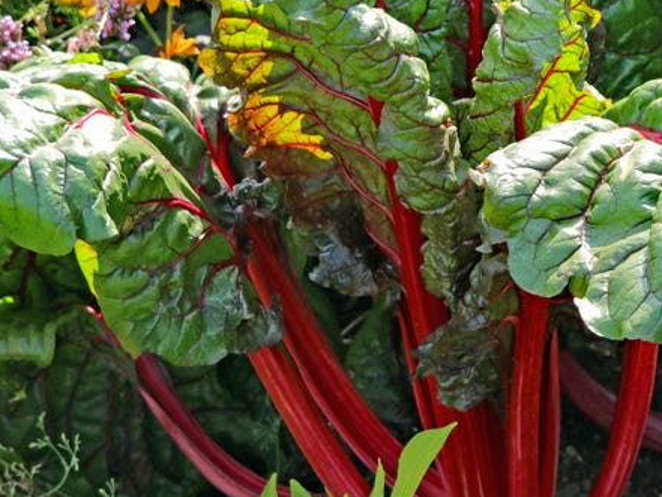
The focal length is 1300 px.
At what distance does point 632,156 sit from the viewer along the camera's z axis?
1471 millimetres

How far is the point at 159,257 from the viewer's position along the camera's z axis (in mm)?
1757

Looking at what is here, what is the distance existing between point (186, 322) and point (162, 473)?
0.54 metres

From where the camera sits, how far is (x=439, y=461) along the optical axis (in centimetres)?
191

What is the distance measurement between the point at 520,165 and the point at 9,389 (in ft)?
3.11

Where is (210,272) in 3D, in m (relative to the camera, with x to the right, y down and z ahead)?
(-0.17, 0.03, 1.84)

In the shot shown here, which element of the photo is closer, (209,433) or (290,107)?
(290,107)

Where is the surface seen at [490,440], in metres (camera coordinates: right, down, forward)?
(0.24, 0.29, 1.97)

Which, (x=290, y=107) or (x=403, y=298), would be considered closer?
(x=290, y=107)

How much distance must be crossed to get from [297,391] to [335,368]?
8cm

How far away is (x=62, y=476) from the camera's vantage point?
7.28 feet

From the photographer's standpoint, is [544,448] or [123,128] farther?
[544,448]

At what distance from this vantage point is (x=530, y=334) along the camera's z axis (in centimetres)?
179

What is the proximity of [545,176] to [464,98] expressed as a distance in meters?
0.51

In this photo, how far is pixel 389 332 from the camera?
2232 mm

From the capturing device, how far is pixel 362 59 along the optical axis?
1.57 metres

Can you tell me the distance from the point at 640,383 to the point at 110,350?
33.7 inches

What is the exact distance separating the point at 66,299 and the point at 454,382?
656 millimetres

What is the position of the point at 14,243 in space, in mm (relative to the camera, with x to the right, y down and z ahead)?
(-408, -7, 1732)

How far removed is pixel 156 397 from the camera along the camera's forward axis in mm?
2134

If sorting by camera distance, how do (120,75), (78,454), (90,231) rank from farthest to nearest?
(78,454), (120,75), (90,231)

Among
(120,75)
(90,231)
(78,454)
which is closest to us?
(90,231)

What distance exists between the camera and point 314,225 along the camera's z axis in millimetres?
1933
